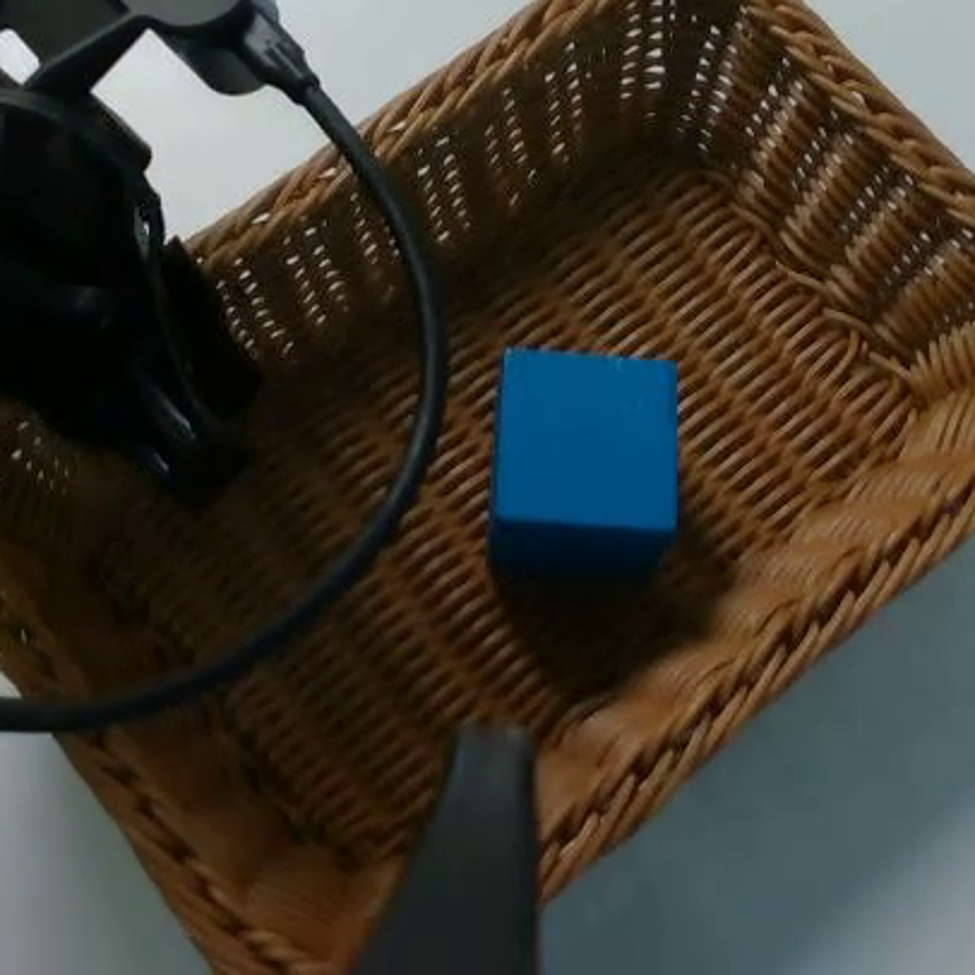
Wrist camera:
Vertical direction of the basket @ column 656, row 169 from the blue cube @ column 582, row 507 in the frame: up
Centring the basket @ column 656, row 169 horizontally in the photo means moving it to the left.
